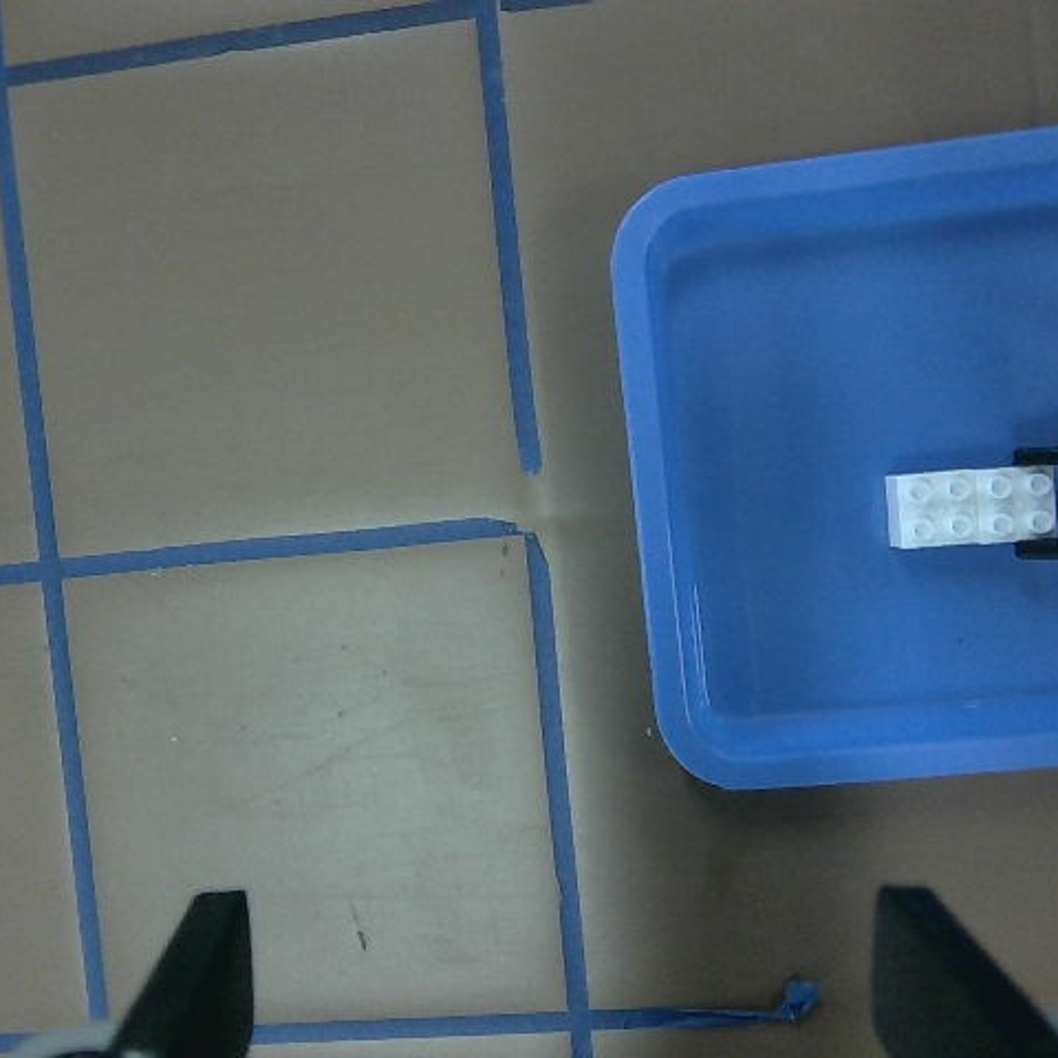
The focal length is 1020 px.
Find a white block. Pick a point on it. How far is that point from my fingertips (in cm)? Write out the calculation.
Where the fingertips would meet: at (567, 899), depth ≈ 16.0 cm
White block: at (1003, 505), depth ≈ 43.4 cm
Ahead = object depth − fingertip depth = 43.4 − 16.0 = 27.4 cm
Right of the fingertips ≈ 20.6 cm
Down from the fingertips ≈ -6.9 cm
Straight-line distance = √(ahead² + right² + down²) = √(27.4² + 20.6² + (-6.9)²) = 35.0 cm
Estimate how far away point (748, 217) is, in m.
0.438
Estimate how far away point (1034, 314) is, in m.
0.447
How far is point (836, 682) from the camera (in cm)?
46.2
